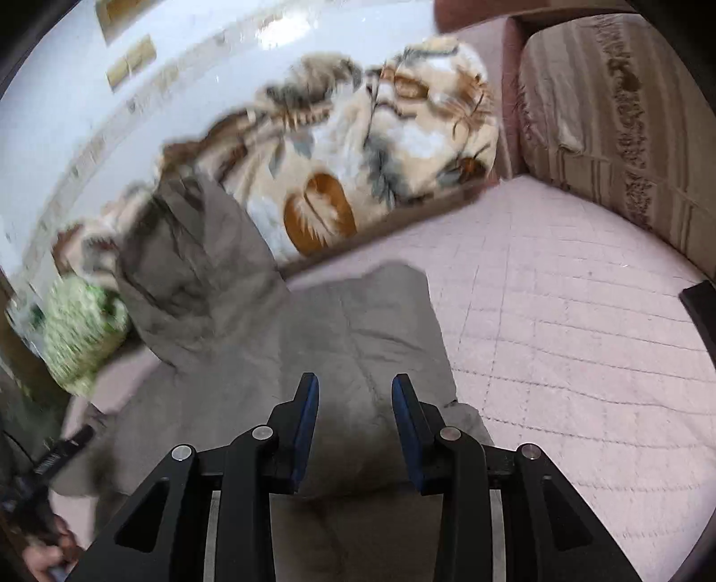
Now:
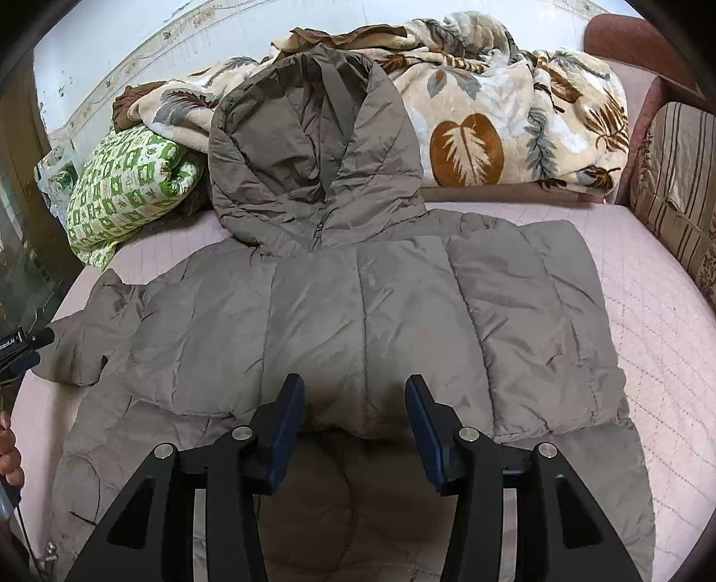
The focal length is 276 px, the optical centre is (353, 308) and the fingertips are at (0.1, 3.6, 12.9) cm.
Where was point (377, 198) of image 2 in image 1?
[238, 303]
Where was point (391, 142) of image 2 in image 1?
[237, 250]
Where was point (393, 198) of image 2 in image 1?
[249, 299]
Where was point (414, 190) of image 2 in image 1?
[269, 282]
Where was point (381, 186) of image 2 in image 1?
[239, 291]
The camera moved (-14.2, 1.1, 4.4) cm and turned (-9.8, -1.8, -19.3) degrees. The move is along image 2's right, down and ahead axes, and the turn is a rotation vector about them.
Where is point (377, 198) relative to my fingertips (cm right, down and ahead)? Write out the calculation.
Same point in image 1: (238, 303)
Lens distortion: too large to triangulate
Estimated depth: about 28.1 cm
Right of the camera: about 2.6 cm
Down from the camera: about -12.0 cm
From the fingertips = (right, down, depth) - fingertips = (2.6, -12.0, 28.1) - (0.1, 3.6, 12.9) = (2.5, -15.6, 15.2) cm
Between the fingers? no
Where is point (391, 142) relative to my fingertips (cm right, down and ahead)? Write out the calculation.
Same point in image 1: (237, 250)
Lens distortion: too large to triangulate
Estimated depth: about 26.7 cm
Right of the camera: about 4.3 cm
Down from the camera: about -18.7 cm
From the fingertips = (right, down, depth) - fingertips = (4.3, -18.7, 26.7) - (0.1, 3.6, 12.9) = (4.2, -22.3, 13.8) cm
Between the fingers? no
